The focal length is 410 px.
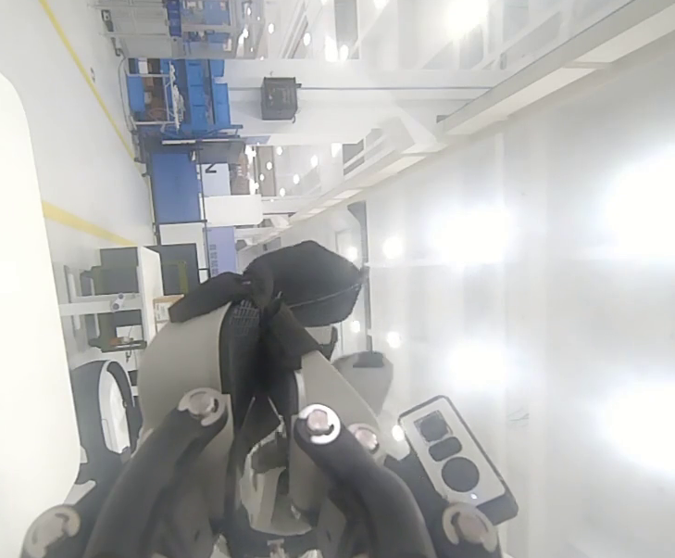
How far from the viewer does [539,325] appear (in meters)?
4.77

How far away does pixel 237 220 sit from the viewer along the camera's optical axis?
705.3cm

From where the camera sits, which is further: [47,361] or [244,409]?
[47,361]

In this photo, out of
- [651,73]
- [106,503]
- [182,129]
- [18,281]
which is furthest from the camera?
[182,129]

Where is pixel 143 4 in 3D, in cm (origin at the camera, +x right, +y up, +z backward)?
(-227.0, 312.8, -476.7)

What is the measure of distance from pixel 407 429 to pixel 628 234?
461.8 centimetres

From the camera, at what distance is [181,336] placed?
10.6cm

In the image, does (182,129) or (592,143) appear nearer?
(592,143)

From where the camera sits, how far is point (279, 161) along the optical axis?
748.0cm

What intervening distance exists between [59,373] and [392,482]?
667mm

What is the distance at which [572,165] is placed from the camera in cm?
461.3

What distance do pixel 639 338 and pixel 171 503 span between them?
4740mm

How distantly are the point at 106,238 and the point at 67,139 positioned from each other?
1.07 metres

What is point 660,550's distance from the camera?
377.5 cm

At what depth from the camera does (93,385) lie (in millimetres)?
2103

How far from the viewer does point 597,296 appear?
4.32 m

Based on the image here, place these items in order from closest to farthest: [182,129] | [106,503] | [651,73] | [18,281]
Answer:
[106,503], [18,281], [651,73], [182,129]

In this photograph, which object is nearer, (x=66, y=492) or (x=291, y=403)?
(x=291, y=403)

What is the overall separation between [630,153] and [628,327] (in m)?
1.51

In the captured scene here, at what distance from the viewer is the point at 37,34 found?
2495 millimetres

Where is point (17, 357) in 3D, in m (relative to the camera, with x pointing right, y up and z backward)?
(-0.394, -0.096, -0.442)

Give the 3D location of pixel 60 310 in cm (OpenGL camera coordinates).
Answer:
(-139.0, -15.7, -185.7)

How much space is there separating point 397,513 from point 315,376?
4.1 centimetres
